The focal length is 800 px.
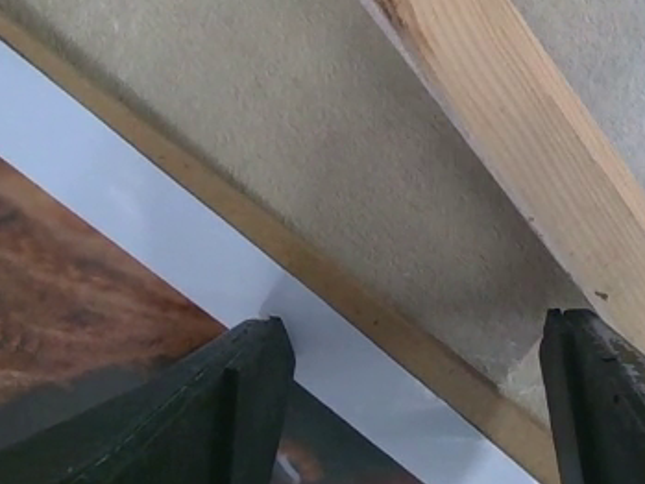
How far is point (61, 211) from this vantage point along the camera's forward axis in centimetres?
14.8

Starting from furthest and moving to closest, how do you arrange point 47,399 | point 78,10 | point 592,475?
point 47,399 → point 78,10 → point 592,475

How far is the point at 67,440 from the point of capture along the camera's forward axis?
0.093 m

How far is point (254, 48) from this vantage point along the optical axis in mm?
141

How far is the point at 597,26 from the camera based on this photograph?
0.445 ft

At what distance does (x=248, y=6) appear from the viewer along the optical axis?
0.138 m

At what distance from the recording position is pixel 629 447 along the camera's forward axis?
0.091 meters

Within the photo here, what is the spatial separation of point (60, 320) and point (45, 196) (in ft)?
0.077

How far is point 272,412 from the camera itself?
0.479ft

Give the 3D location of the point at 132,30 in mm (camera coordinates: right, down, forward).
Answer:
(-32, -36, 141)

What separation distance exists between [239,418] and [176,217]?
42 mm

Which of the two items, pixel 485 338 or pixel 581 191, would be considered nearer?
pixel 581 191

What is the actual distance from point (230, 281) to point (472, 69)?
0.060 m

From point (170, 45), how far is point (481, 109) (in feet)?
0.181

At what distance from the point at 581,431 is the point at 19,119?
10.6 cm

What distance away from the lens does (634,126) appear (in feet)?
0.463

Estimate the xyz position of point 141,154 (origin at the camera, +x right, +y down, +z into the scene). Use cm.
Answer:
(-3.1, -1.5, 14.5)

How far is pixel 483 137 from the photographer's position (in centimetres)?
12.7

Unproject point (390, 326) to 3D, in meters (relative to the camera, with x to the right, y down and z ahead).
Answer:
(0.014, 0.016, 0.157)

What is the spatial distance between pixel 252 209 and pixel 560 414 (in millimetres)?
67

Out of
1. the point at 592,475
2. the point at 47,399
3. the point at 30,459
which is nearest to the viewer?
the point at 30,459

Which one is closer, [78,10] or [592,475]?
[592,475]

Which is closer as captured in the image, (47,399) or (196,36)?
(196,36)
